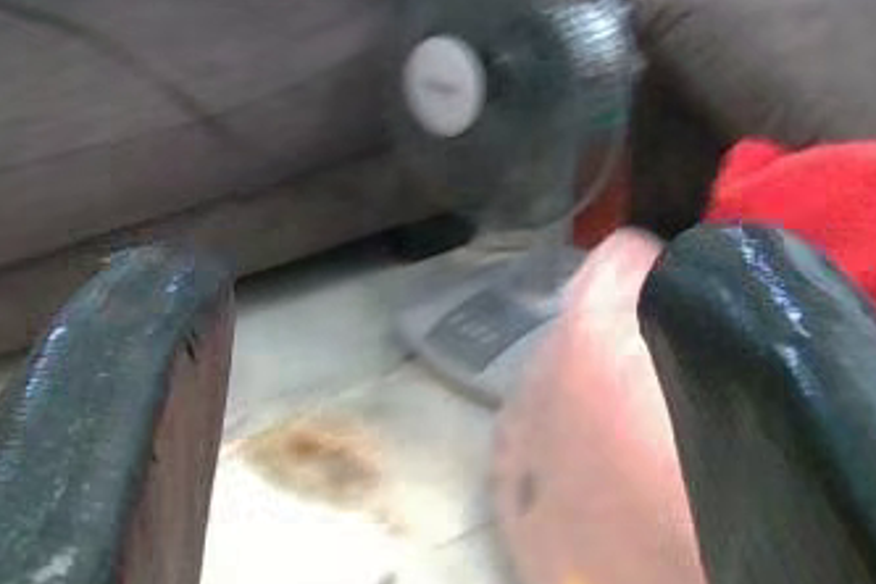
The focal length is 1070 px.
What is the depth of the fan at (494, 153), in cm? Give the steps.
True size ≈ 23.9 cm
Endpoints: (398, 149), (616, 160)
Size in pixels = √((616 - 398)² + (160 - 149)²) = 218 px
Depth = focal length × true size / size in pixels = 1070 × 23.9 / 218 = 117.3 cm
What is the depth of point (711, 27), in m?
0.88
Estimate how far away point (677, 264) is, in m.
0.10
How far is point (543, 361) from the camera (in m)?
1.00
